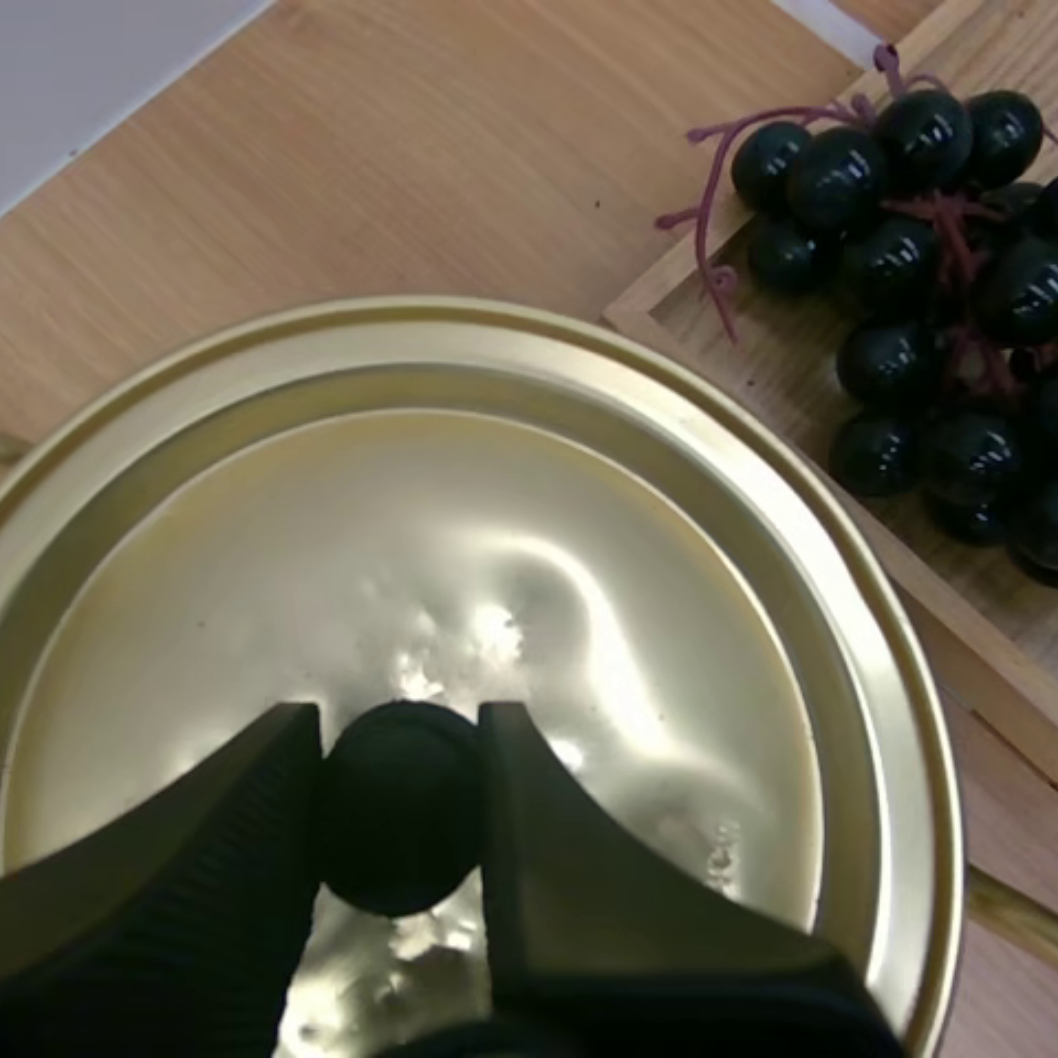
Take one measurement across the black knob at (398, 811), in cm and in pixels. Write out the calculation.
Actual size ≈ 2.9 cm
Endpoints: (398, 702), (398, 918)
Size in the image = 918 - 702 = 216 px
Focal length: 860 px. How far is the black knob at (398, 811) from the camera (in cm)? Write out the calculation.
Distance from the camera = focal length × actual size / size in the image = 860 × 2.9 / 216 = 11.5 cm
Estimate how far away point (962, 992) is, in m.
0.194
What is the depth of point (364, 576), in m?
0.141
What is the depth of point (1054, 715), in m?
0.184
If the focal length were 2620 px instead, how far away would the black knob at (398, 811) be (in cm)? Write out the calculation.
Distance from the camera = focal length × actual size / size in the image = 2620 × 2.9 / 216 = 35.2 cm
